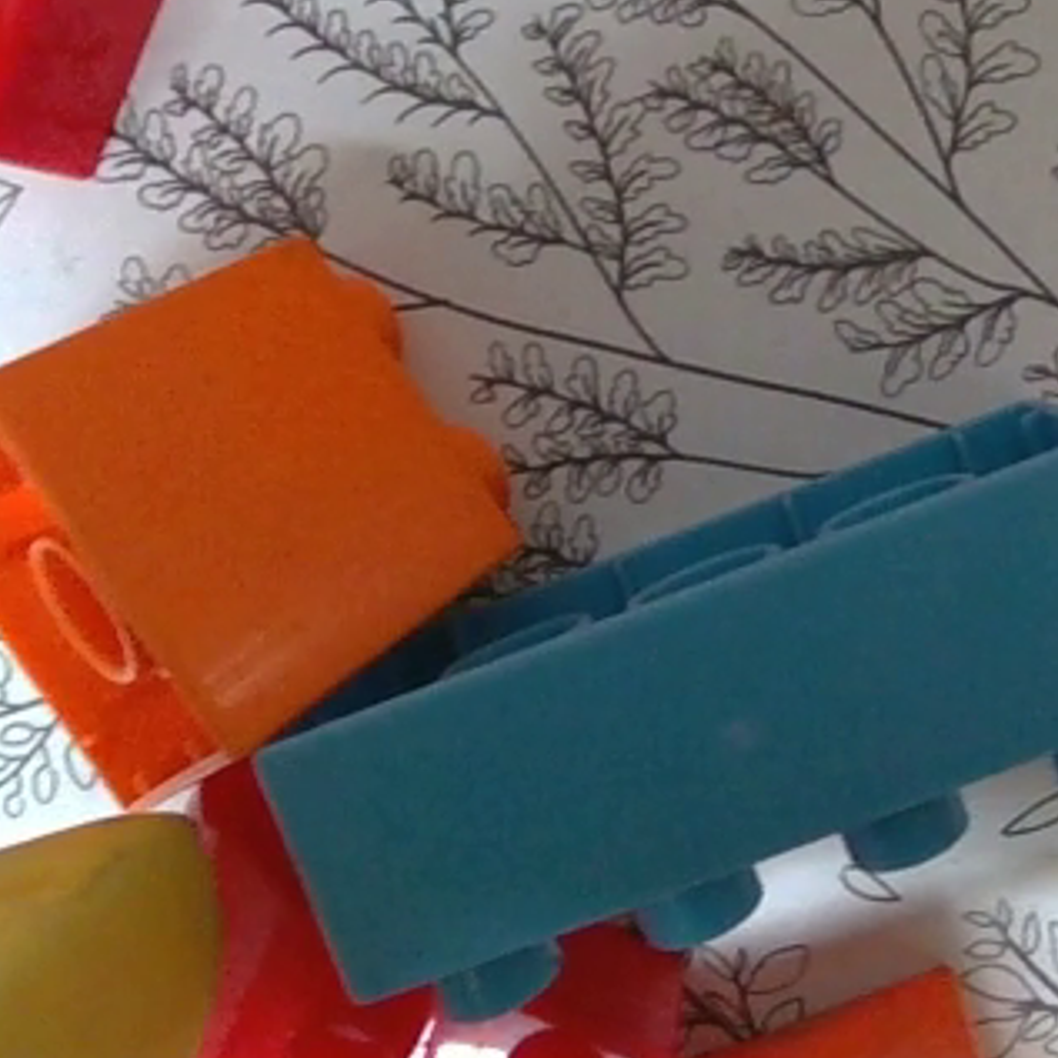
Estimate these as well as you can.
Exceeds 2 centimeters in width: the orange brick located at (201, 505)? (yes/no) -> yes
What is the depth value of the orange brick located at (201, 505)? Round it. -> ~9 centimeters
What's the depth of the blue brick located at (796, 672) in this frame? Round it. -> ~9 centimeters
